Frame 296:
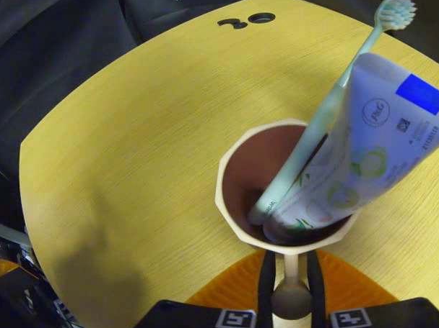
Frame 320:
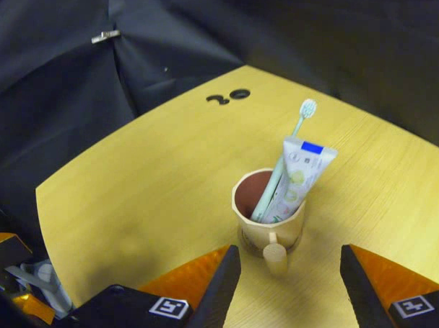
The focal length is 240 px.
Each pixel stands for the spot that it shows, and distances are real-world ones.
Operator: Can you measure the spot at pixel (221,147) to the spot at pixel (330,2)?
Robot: 14.7 inches
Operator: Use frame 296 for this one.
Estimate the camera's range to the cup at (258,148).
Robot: 5.3 inches
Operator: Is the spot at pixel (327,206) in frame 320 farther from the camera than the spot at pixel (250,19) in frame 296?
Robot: no
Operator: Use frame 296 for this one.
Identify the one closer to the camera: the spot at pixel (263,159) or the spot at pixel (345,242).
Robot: the spot at pixel (263,159)
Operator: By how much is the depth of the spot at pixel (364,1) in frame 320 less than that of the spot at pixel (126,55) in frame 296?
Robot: 9.6 inches
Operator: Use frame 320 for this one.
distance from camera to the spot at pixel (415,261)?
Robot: 8.1 inches
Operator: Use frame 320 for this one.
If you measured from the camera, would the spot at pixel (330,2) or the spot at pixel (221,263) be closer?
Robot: the spot at pixel (221,263)
